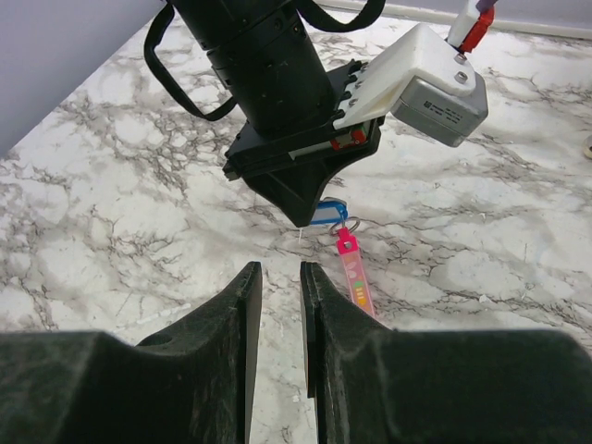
<question>Planning a pinch grasp on the tiny blue-headed key: how wide is it?</question>
<answer>2.6 cm</answer>
<question>Give the depth of the pink tag relative to the camera.</question>
<answer>33.4 cm</answer>
<question>Judging from the image, how far is the pink tag at <348, 249> from the tiny blue-headed key at <331, 210>?</question>
<answer>5.3 cm</answer>
